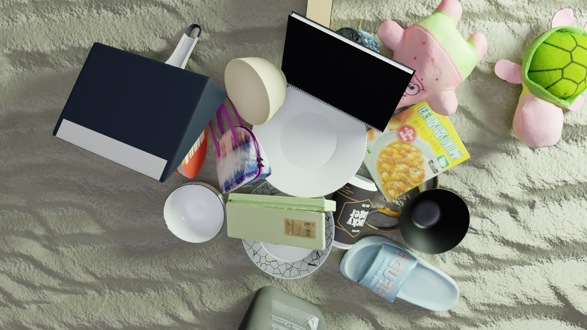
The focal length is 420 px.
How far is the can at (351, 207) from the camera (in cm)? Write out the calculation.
Edges: (362, 176), (334, 246)
Real span: about 14.0 cm
Apparent span = sqrt((362 - 334)^2 + (246 - 176)^2) = 75 px
Depth = focal length * real span / apparent span = 420 * 14.0 / 75 = 78.4 cm
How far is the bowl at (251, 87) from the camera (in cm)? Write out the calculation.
Edges: (255, 57), (255, 125)
Real span: about 11.9 cm
Apparent span = 125 - 57 = 68 px
Depth = focal length * real span / apparent span = 420 * 11.9 / 68 = 73.5 cm
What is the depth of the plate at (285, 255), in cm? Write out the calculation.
Edges: (251, 192), (334, 230)
Real span: about 17.1 cm
Apparent span = sqrt((334 - 251)^2 + (230 - 192)^2) = 91 px
Depth = focal length * real span / apparent span = 420 * 17.1 / 91 = 78.9 cm
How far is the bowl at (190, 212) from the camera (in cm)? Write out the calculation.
Edges: (163, 212), (225, 212)
Real span: about 11.6 cm
Apparent span = 225 - 163 = 62 px
Depth = focal length * real span / apparent span = 420 * 11.6 / 62 = 78.6 cm
